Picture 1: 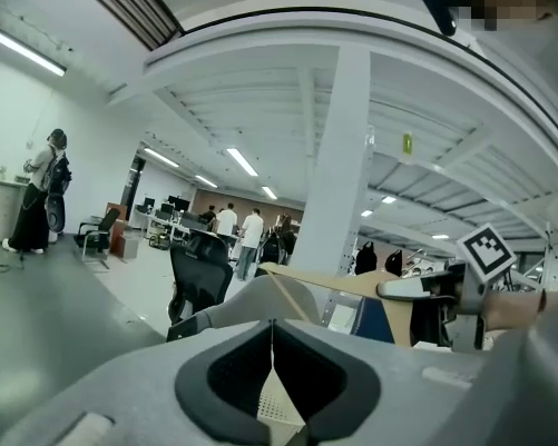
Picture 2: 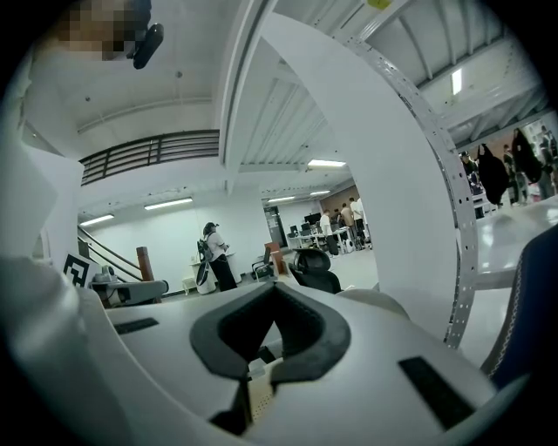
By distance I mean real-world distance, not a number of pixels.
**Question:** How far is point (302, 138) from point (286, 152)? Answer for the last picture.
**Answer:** Measured point to point, point (302, 138) and point (286, 152) are 0.48 meters apart.

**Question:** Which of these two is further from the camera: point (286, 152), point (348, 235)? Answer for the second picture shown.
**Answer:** Out of point (286, 152) and point (348, 235), the one further from the camera is point (348, 235).

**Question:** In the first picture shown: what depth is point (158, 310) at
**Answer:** The z-distance from the camera to point (158, 310) is 1.52 meters.

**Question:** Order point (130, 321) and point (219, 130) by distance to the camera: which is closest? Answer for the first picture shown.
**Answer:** Between point (219, 130) and point (130, 321), the nearer to the camera turns out to be point (130, 321).

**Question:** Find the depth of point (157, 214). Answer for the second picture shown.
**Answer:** The distance between the lens and point (157, 214) is 2.83 meters.

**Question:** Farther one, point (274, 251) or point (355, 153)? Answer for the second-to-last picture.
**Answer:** Between point (274, 251) and point (355, 153), the more distant from the lens is point (274, 251).

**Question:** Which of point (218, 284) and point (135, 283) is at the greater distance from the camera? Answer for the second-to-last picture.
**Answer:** Of point (218, 284) and point (135, 283), the one sitting further away is point (135, 283).

